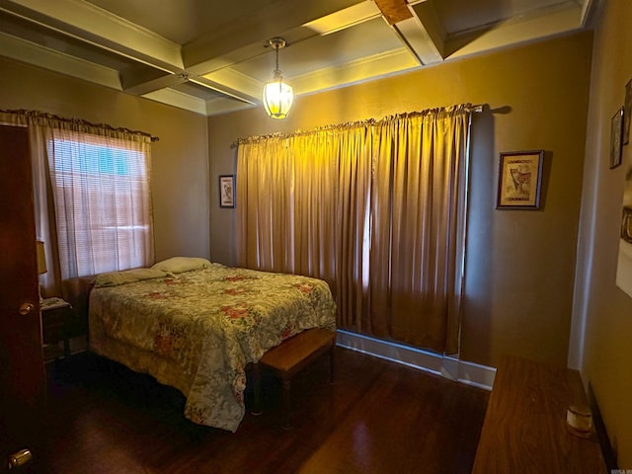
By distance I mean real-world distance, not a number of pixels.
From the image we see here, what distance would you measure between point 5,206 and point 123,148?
248cm

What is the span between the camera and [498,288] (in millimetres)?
2531

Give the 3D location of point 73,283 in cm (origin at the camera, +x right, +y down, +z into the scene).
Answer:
(-223, 43, 297)

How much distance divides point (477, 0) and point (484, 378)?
9.10ft

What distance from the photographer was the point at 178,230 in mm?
3977

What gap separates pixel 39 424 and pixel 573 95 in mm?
3446

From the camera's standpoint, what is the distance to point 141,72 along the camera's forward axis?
3.16 m

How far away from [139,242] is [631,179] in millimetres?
3869

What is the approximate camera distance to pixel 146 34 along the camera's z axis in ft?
8.30

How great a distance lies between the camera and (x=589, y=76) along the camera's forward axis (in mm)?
2154

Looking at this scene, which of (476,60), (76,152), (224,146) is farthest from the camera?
(224,146)

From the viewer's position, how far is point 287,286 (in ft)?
9.39

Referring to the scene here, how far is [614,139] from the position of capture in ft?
4.85

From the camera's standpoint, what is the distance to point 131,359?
2.47m

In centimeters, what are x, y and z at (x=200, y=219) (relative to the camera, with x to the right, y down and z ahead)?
(-152, -23, 426)

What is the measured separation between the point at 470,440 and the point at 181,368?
1.89m

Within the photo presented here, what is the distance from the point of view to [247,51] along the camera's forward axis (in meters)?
2.46

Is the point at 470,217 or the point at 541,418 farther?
the point at 470,217

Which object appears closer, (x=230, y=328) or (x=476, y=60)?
(x=230, y=328)

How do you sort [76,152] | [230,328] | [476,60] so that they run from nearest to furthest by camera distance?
[230,328]
[476,60]
[76,152]

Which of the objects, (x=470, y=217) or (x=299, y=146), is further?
(x=299, y=146)

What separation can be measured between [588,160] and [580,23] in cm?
89

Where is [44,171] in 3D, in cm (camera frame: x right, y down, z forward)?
(-234, -57, 279)
